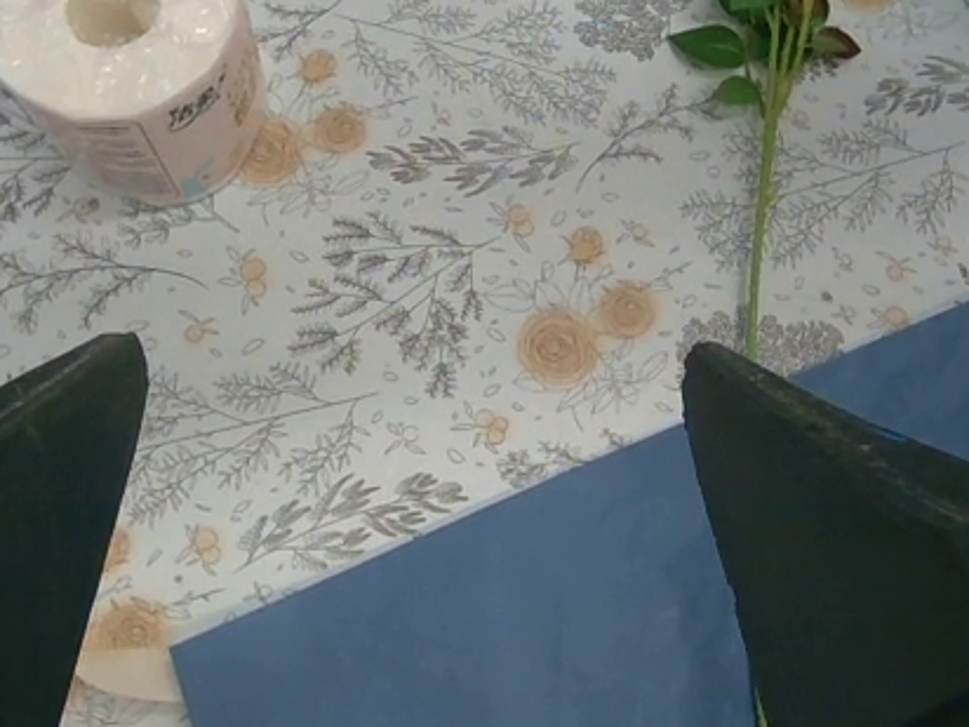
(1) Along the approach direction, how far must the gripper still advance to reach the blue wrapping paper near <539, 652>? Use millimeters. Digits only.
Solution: 43
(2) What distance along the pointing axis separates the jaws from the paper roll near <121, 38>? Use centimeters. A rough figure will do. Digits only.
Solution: 24
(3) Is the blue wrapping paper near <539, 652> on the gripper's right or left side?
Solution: right
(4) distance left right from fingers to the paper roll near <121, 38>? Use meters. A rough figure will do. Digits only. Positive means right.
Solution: -0.13
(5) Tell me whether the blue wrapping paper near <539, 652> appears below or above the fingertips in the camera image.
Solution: below
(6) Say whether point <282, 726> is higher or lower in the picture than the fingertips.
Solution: lower
